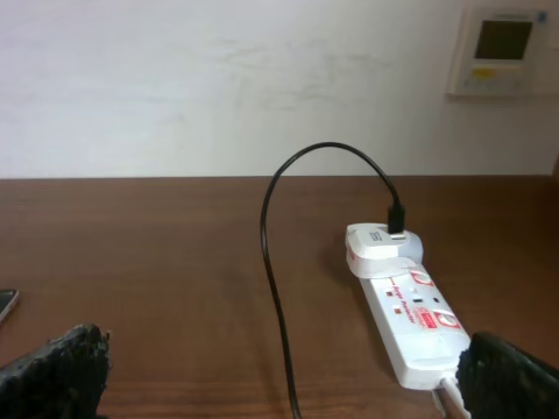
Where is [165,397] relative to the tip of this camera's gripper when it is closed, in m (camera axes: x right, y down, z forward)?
(-0.084, 0.101, 0.179)

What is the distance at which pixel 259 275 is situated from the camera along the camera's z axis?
1.316 feet

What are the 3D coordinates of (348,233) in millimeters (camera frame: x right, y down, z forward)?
(71, 24, 386)

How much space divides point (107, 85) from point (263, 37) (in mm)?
233

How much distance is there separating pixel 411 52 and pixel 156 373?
53.7cm

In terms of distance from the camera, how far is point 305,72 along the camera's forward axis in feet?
1.839

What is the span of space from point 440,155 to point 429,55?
17.1cm

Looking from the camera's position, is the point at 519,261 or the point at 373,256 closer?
the point at 373,256

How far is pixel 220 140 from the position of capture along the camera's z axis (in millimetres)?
598

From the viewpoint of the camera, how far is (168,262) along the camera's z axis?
1.371 ft

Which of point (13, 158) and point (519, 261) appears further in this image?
point (13, 158)

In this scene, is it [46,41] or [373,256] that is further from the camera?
[46,41]

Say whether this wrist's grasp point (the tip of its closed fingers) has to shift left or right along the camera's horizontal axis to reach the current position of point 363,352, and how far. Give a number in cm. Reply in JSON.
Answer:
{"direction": "right", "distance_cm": 6.9}

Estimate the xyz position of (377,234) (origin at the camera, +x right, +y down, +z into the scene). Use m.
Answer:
(0.096, 0.024, 0.364)

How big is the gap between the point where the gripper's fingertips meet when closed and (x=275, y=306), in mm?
271

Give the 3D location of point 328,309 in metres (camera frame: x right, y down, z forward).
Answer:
(0.047, 0.095, 0.358)

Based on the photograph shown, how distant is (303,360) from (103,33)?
19.28 inches

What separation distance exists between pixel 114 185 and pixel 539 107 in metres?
0.704

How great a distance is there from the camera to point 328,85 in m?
0.572

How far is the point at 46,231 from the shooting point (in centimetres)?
46.6

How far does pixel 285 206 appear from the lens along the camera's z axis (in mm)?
541

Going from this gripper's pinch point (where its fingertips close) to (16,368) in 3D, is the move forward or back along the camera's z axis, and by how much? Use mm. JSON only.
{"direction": "back", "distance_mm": 26}

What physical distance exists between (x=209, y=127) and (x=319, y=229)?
24.2 centimetres

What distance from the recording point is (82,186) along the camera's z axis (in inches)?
22.75

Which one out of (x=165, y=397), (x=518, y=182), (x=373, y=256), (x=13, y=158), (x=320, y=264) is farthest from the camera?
(x=518, y=182)

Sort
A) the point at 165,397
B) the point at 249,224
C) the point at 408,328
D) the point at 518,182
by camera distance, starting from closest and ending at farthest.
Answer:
the point at 165,397, the point at 408,328, the point at 249,224, the point at 518,182

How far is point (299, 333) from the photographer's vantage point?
0.331m
